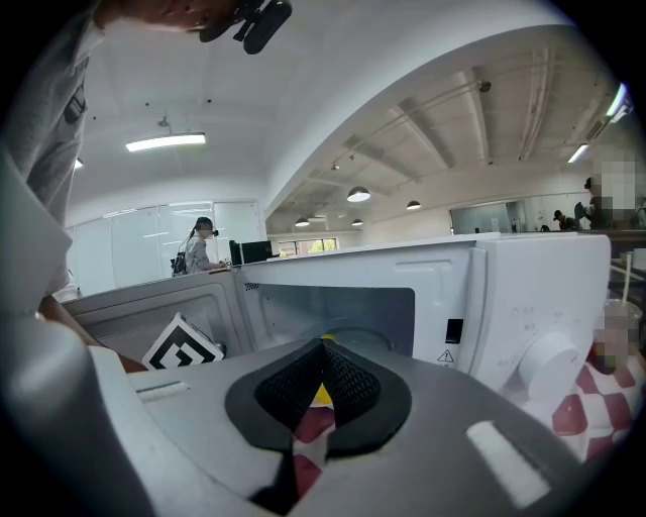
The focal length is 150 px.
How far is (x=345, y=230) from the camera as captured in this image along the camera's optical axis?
509.7 centimetres

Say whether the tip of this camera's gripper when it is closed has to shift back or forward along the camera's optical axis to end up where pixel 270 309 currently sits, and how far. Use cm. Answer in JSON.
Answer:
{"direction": "forward", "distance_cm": 21.3}

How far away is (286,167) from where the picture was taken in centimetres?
200.0

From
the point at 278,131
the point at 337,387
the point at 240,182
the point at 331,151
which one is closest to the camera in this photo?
the point at 337,387

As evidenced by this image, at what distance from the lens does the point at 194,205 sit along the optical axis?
2.267m

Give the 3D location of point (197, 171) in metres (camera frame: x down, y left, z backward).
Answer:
(-1.707, 2.419, -2.168)

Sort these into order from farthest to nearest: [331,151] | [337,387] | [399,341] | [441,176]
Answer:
[441,176] → [331,151] → [399,341] → [337,387]

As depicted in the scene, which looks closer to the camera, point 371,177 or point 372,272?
point 372,272

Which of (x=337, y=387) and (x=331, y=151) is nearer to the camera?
(x=337, y=387)

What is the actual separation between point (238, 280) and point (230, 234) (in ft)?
9.841

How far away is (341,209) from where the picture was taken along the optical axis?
16.384 ft

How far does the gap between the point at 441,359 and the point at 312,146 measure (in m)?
1.906

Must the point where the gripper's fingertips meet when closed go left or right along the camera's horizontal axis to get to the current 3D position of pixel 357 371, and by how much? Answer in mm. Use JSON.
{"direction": "right", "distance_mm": 25}

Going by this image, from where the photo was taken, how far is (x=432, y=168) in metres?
3.450

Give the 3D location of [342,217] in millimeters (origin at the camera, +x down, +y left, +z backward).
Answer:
(-1469, -642, -5100)

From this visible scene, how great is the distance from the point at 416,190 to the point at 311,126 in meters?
4.159

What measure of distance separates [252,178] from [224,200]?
733mm

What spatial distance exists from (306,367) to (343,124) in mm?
1612

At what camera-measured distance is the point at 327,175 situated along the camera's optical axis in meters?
3.504

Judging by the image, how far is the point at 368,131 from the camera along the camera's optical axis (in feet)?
7.607

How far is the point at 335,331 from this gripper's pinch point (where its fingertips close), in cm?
29.3

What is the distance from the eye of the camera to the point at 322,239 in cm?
501.1

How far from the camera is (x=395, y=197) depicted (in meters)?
4.667

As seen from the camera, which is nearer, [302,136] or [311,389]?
[311,389]

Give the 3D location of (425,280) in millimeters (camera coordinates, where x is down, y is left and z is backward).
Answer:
(15, -74, -100)

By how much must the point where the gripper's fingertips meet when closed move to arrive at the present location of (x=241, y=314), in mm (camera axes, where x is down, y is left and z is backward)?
(53, 153, -161)

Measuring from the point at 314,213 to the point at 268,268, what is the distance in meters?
4.876
